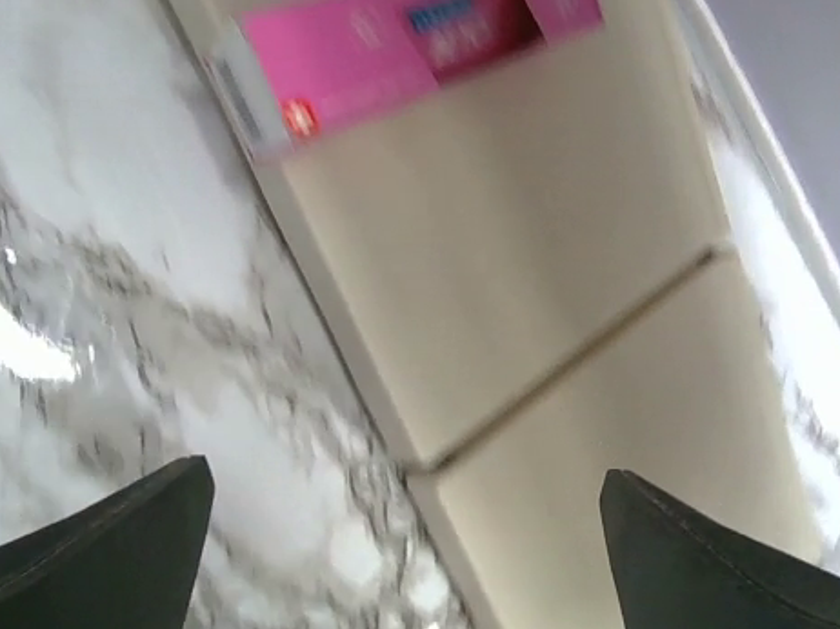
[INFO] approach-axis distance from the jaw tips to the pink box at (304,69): 5.3 in
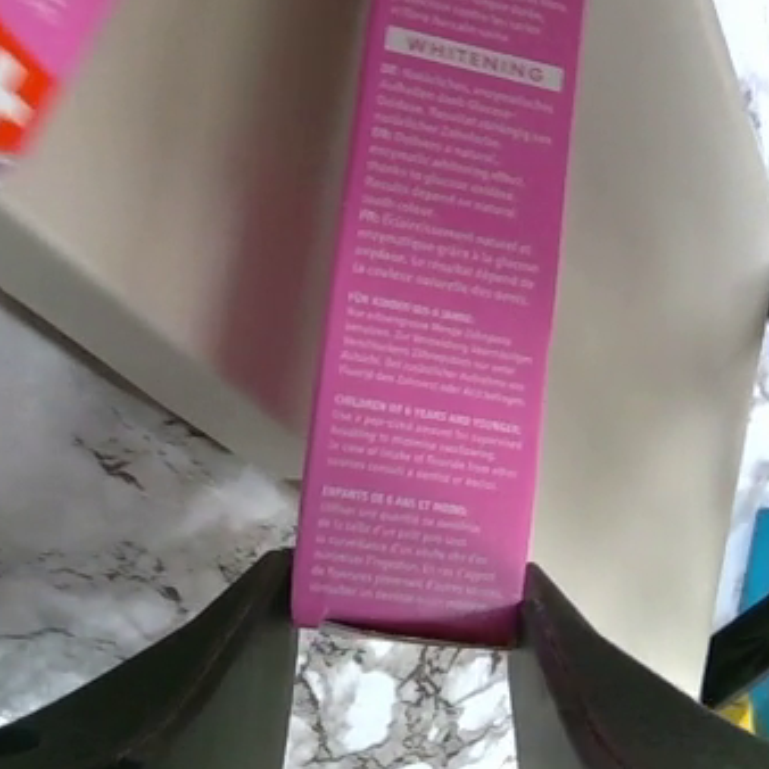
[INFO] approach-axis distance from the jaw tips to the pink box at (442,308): 0.8 in
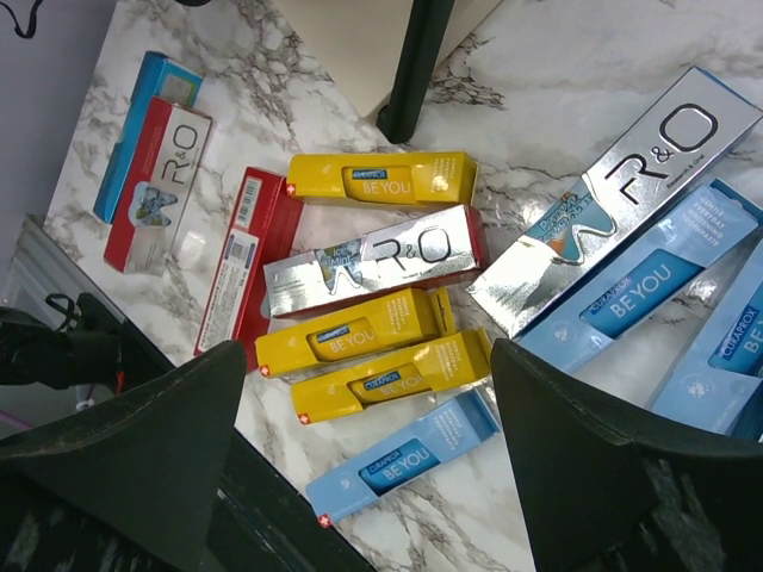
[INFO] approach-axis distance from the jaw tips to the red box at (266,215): 9.2 in
